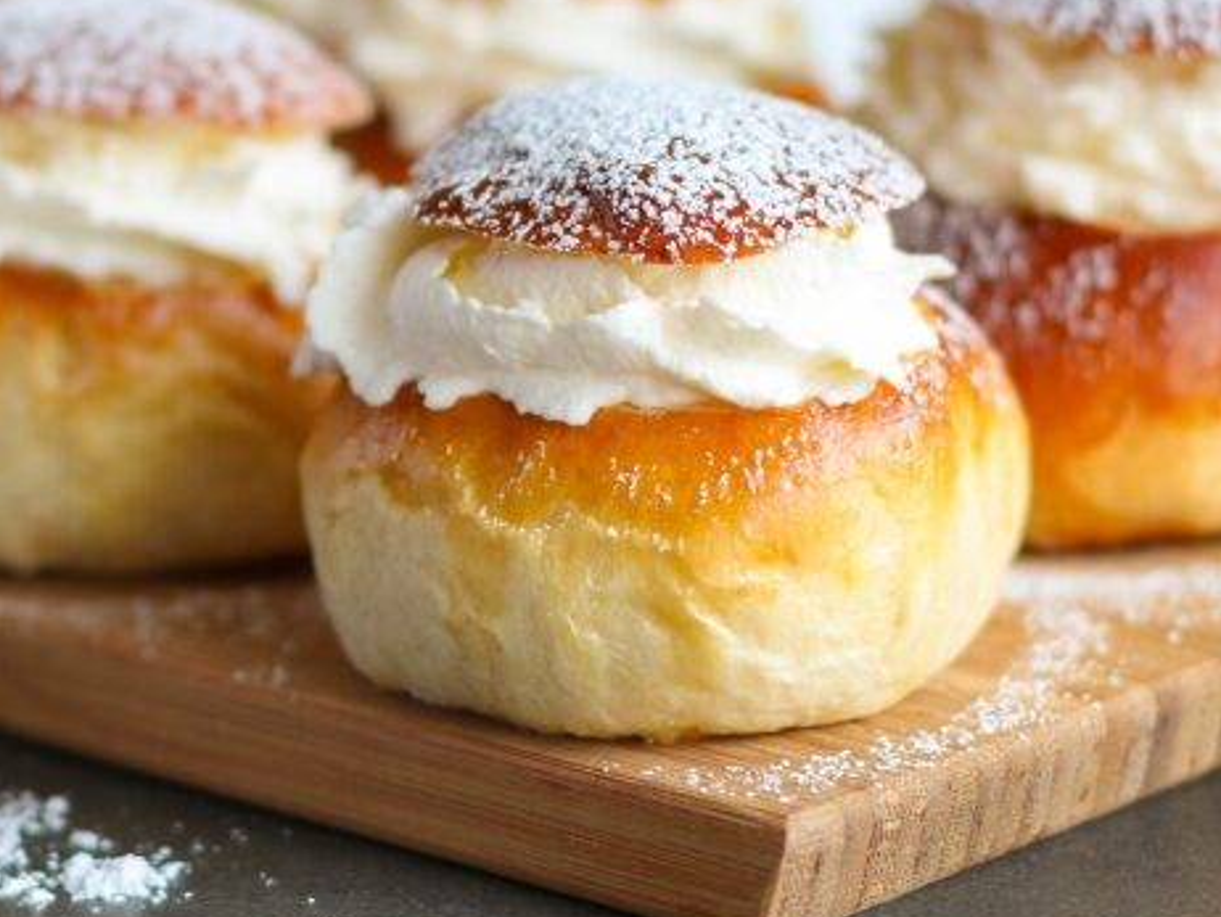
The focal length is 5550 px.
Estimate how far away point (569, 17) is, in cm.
67.4
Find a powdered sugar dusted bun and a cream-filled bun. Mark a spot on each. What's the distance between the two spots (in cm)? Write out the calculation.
Powdered sugar dusted bun: pixel (1161, 64), depth ≈ 63.2 cm
Cream-filled bun: pixel (656, 421), depth ≈ 57.9 cm
Difference in the image plane ≈ 7.1 cm
Depth difference = 63.2 − 57.9 = 5.3 cm
Straight-line distance = √(difference in the image plane² + depth difference²) = √(7.1² + 5.3²) = 8.9 cm
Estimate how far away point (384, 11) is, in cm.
68.8
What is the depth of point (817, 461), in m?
0.579
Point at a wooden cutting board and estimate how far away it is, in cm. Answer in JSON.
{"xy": [720, 804], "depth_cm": 56.5}
